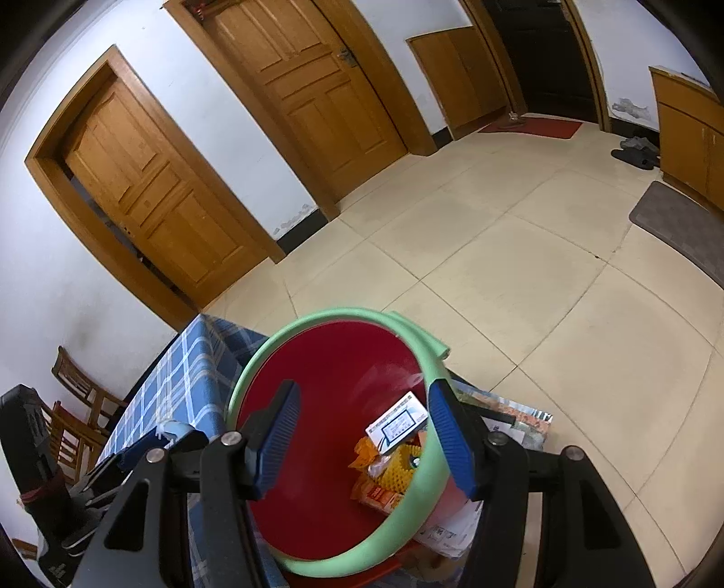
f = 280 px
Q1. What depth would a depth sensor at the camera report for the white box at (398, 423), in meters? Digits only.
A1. 0.36

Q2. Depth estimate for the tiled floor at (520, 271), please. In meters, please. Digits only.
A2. 0.81

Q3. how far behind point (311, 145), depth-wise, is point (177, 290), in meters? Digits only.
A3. 0.26

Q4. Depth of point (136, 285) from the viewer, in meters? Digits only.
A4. 1.39

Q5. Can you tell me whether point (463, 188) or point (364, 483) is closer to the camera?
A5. point (364, 483)

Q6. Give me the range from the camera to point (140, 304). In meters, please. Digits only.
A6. 1.47

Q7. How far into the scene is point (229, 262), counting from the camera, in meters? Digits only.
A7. 1.86

